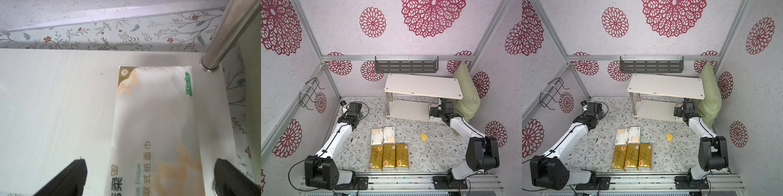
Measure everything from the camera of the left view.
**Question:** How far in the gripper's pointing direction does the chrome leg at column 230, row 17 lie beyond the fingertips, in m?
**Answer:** Looks like 0.105 m.

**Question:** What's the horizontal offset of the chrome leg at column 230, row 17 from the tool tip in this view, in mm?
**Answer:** 86 mm to the right.

